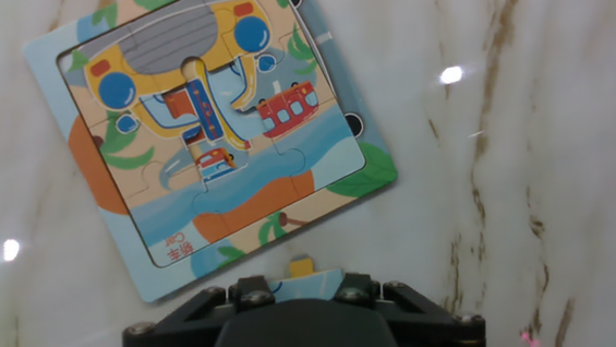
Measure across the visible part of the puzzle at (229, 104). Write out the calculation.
True size ≈ 14.6 cm
Edges: (84, 175), (338, 52)
Size in the image = √((338 - 84)² + (175 - 52)²) = 282 px
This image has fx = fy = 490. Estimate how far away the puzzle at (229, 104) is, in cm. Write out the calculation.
Distance from the camera = focal length × true size / size in the image = 490 × 14.6 / 282 = 25.4 cm
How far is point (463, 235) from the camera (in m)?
0.27
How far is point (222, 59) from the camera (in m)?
0.26
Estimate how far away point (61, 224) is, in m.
0.25
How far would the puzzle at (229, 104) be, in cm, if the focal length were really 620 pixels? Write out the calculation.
Distance from the camera = focal length × true size / size in the image = 620 × 14.6 / 282 = 32.1 cm
